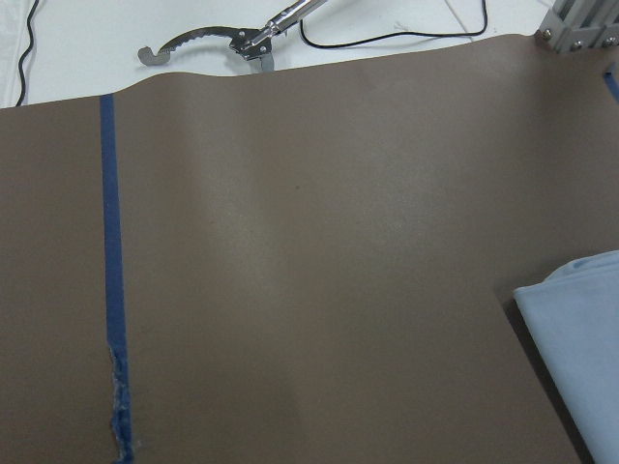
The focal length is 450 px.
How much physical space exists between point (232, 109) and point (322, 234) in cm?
12.4

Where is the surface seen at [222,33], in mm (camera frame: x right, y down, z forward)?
(-99, -230, 513)

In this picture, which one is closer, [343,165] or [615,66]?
[343,165]

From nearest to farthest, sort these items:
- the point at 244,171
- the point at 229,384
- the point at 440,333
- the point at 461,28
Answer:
1. the point at 229,384
2. the point at 440,333
3. the point at 244,171
4. the point at 461,28

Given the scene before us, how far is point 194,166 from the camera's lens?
30.8cm

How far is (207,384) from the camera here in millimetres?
237

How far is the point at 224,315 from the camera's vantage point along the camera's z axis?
0.26 metres

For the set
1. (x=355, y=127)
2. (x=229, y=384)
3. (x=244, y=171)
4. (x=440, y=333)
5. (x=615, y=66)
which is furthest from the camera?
(x=615, y=66)

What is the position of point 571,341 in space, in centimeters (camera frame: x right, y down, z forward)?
(15.0, 6.2, 25.8)

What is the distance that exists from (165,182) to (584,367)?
0.28 m

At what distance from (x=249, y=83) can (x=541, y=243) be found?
0.788 ft

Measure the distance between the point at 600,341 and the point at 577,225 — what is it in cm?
8.0

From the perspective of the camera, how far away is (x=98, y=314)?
252 mm

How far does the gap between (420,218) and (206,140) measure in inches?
6.23

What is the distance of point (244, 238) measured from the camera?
281mm

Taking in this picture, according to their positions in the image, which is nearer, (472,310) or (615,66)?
(472,310)

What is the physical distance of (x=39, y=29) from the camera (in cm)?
53.3

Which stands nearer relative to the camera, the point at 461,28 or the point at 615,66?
the point at 615,66

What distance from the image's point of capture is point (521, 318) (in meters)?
0.26

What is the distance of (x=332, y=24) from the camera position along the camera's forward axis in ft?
1.85

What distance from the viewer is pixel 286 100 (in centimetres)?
34.4

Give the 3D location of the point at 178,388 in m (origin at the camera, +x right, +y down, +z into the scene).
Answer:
(-0.069, 0.080, 0.235)

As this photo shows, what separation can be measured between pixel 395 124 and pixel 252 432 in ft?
0.76
